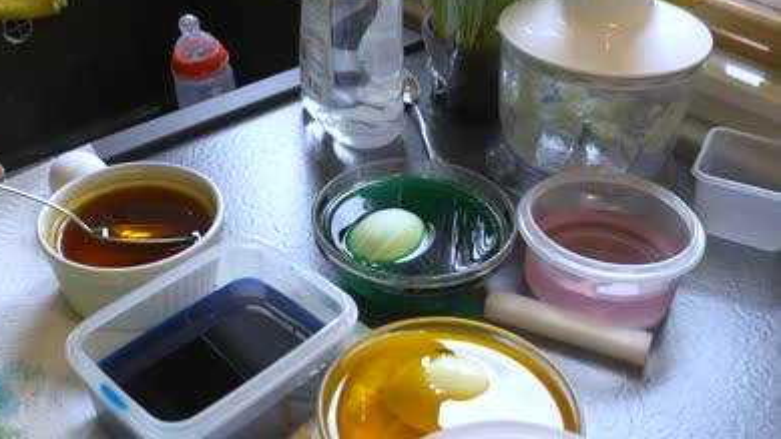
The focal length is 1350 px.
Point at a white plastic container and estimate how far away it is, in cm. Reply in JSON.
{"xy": [609, 245], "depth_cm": 76.1}
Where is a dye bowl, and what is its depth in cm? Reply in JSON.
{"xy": [444, 249], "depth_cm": 76.7}
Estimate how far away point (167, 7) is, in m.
1.223
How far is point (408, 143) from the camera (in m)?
0.886
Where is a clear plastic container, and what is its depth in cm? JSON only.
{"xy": [587, 119], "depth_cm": 80.3}
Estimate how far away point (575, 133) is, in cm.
81.6
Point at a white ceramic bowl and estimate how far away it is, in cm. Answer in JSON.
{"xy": [123, 279], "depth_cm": 71.5}
